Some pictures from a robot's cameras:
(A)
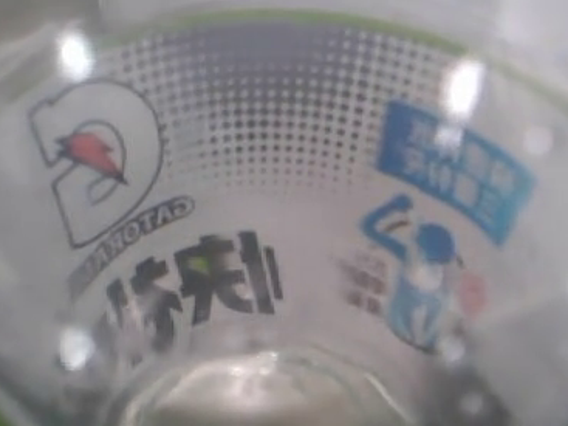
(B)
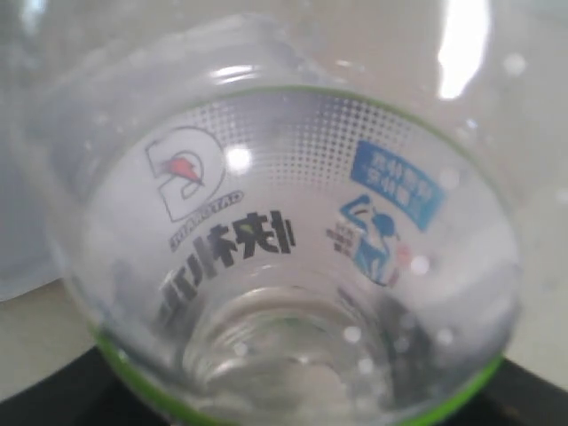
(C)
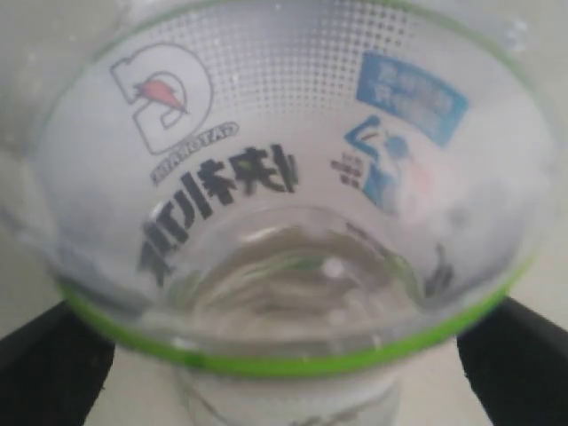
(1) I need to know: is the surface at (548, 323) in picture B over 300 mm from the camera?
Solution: No
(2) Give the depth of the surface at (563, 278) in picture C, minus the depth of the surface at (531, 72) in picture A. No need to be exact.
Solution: -61 mm
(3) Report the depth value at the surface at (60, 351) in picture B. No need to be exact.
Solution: 229 mm
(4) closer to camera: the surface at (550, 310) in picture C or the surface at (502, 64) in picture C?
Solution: The surface at (550, 310) in picture C
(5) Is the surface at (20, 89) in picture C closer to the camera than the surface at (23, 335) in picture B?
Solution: No
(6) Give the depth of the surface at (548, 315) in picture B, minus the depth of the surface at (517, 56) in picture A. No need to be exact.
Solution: -45 mm
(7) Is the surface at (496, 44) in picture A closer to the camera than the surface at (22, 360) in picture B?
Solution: No
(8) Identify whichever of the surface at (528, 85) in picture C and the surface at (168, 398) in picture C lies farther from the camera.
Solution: The surface at (528, 85) in picture C
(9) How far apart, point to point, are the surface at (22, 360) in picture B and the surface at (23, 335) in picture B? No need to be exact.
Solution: 14 mm
